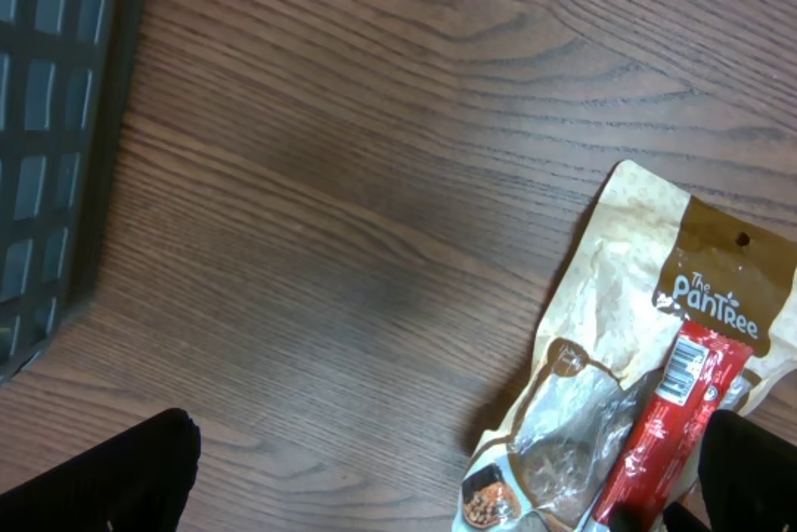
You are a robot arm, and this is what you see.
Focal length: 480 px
Q: Along the approach axis, how far is the bag seen at (616, 296) ahead of the jaws, in cm? No need to be exact. Leave out the unit.
A: 14
Q: How far to the side of the end effector does the bag seen at (616, 296) lie, in cm? No need to be exact.
A: 9 to the right
